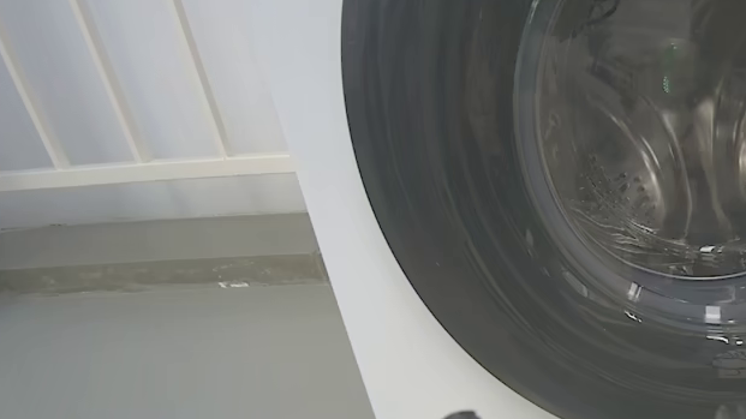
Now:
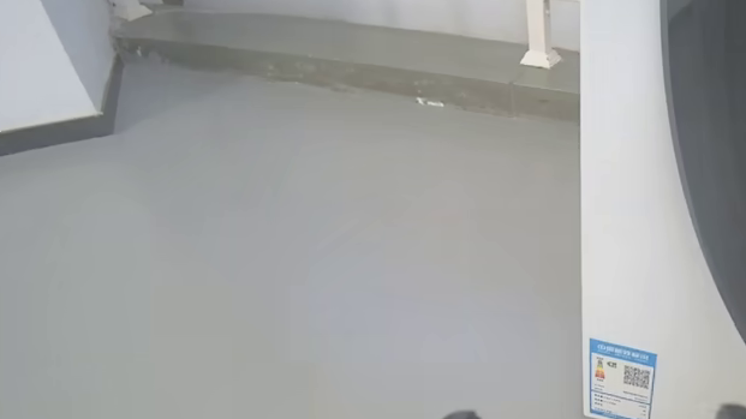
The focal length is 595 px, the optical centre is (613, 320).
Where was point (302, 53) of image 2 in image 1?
[85, 262]
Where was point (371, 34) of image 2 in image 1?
[163, 228]
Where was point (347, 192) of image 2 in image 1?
[150, 399]
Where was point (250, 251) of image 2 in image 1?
out of view
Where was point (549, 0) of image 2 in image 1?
hidden
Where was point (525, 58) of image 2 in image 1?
hidden
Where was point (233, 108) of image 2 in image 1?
[11, 333]
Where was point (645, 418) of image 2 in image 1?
out of view
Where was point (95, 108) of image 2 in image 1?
out of view
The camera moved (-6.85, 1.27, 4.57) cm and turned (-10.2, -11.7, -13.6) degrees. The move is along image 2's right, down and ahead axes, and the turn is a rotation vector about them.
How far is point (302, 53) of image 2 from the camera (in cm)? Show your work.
In image 1: (85, 262)
Lens distortion: too large to triangulate
Estimated depth ≈ 117.8 cm
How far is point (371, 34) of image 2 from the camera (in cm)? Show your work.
In image 1: (163, 228)
Lens distortion: too large to triangulate
Estimated depth ≈ 128.0 cm
